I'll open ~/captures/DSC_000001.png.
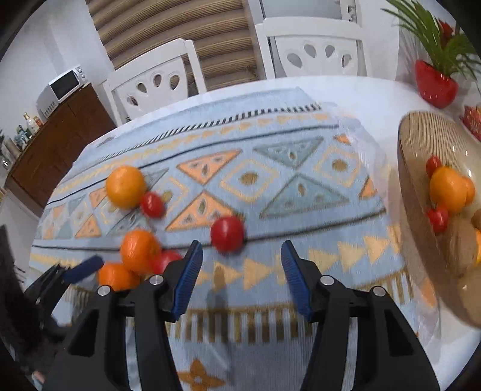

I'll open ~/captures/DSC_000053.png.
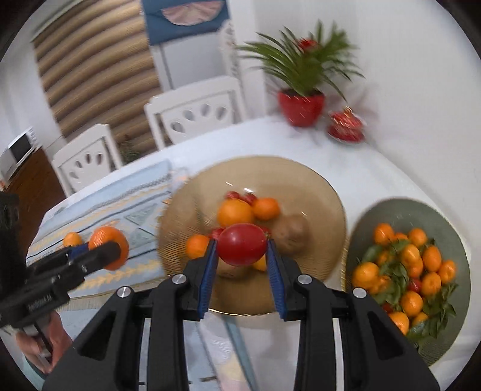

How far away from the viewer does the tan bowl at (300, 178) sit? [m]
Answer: 0.307 metres
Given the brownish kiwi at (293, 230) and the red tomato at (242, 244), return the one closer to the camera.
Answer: the red tomato
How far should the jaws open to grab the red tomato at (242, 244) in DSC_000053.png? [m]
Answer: 0.032 metres
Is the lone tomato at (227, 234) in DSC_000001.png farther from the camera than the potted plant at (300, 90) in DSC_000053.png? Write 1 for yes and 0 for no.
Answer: 0
